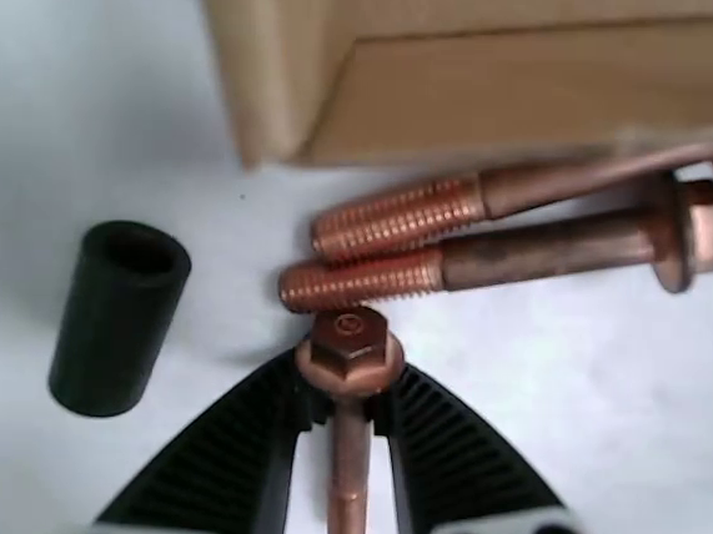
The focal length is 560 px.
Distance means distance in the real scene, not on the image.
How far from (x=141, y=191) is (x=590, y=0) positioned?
0.267 ft

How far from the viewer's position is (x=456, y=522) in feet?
0.262

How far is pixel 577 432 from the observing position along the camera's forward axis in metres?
0.130

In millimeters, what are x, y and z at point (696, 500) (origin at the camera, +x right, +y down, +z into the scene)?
(86, 59, 139)

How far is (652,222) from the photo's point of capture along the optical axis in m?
0.090

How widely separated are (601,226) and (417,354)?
48 mm

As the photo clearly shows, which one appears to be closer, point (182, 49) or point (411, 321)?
point (182, 49)

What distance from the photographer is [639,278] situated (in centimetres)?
11.1

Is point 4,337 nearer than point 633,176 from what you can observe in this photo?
No

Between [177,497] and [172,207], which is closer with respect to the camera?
[177,497]

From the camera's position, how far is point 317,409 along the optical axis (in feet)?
0.388

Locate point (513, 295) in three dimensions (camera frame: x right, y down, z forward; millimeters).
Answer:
(32, 6, 114)

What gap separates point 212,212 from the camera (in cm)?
10.9

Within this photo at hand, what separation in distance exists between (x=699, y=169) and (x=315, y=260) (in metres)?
0.070

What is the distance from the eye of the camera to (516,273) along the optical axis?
0.097m

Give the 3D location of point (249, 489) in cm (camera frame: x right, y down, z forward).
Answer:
(-1.7, 3.5, 8.8)

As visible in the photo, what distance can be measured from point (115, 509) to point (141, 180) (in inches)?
2.24

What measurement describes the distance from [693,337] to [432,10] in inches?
3.42

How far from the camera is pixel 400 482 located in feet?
0.311

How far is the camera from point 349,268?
0.103m

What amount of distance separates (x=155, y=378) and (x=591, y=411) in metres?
0.100
